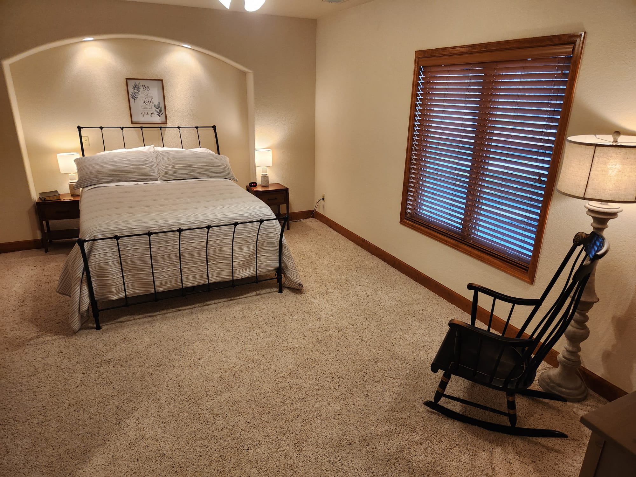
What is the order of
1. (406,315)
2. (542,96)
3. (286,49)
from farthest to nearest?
(286,49)
(406,315)
(542,96)

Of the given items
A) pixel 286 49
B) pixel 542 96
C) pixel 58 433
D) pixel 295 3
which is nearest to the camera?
pixel 58 433

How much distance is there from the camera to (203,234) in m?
3.18

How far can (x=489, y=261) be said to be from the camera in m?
2.92

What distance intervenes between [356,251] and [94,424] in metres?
3.01

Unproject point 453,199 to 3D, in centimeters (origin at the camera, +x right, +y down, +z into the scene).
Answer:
(109, -31, 322)

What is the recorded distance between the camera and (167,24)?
13.8 feet

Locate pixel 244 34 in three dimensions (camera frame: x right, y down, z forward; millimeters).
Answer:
(-843, -2337, 4578)

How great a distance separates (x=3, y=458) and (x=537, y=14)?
372 cm

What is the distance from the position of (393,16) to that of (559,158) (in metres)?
2.08

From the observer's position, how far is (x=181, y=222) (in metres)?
3.14

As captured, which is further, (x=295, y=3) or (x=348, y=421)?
(x=295, y=3)

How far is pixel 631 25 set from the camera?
198 cm

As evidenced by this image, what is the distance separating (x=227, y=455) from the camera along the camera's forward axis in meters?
1.93

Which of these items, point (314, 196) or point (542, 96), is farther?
point (314, 196)

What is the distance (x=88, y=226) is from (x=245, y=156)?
8.66 feet

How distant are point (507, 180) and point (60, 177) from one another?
14.9ft

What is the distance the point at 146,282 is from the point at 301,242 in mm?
2007

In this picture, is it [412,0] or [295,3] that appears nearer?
[412,0]

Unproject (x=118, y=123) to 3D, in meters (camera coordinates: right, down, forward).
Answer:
(-2.28, -1.32, 4.57)

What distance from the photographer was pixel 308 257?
4293 millimetres

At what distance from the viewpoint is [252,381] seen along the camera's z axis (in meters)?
2.43

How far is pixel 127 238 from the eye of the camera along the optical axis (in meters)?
2.97
